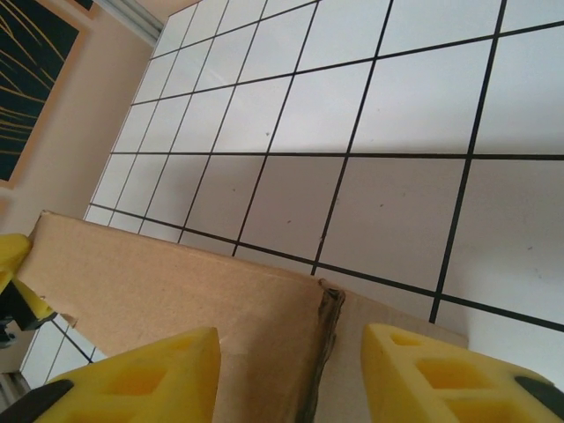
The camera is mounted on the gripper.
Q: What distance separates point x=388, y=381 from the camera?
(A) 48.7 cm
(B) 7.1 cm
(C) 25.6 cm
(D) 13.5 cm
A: B
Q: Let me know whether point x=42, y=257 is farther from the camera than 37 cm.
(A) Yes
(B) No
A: B
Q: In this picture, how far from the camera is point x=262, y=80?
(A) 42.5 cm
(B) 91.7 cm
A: A
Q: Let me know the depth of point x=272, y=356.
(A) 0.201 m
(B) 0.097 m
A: B
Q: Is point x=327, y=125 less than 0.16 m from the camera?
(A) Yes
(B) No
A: B
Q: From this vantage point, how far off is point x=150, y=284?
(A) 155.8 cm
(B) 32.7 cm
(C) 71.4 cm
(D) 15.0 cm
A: D
